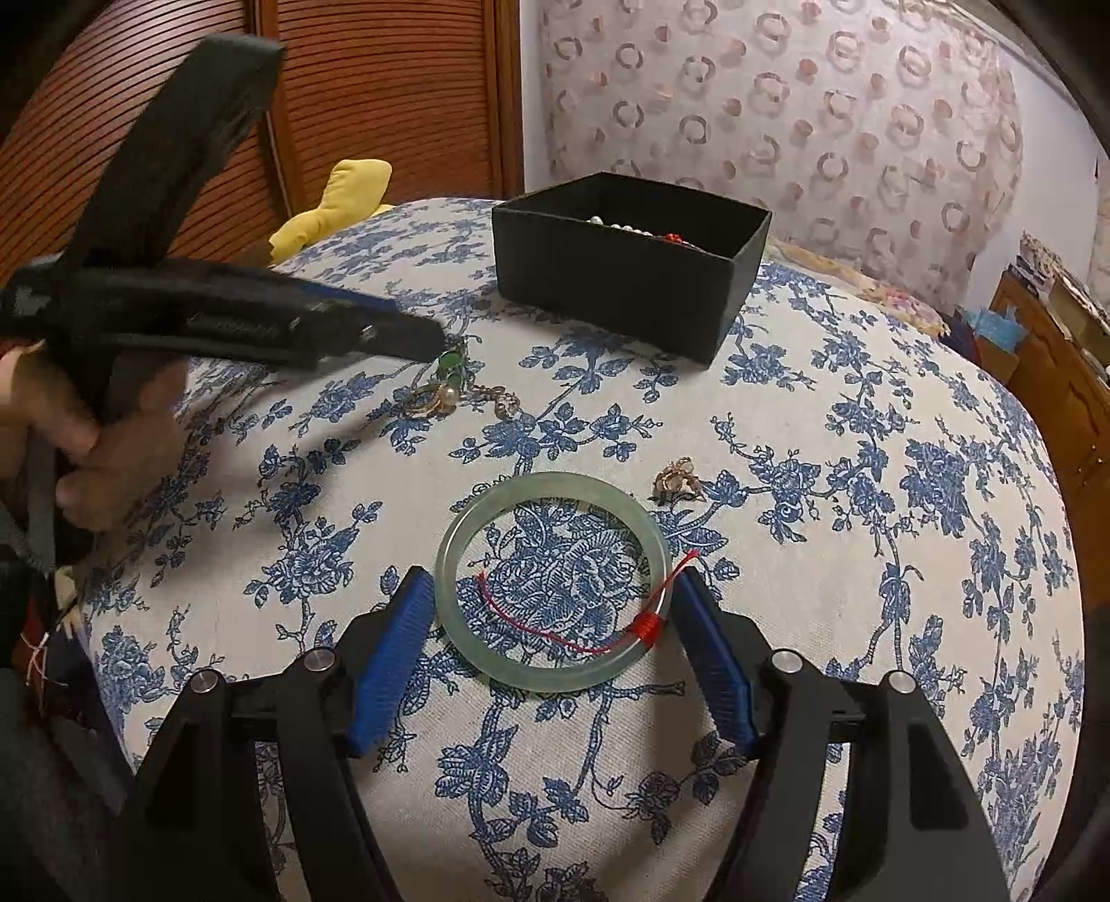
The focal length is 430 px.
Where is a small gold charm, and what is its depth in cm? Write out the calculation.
Location: (676, 480)
Edges: (654, 481), (698, 478)
Size in the image = sqrt((698 - 654)^2 + (481 - 478)^2) = 44 px
Real size: about 1.6 cm
Distance from the camera = focal length * real size / size in the image = 430 * 1.6 / 44 = 15.6 cm
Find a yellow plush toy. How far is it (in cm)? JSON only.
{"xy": [356, 186], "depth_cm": 50.3}
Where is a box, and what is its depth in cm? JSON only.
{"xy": [653, 289], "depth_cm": 17.9}
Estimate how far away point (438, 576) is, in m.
0.125
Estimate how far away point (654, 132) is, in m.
1.503
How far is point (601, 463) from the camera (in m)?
0.156
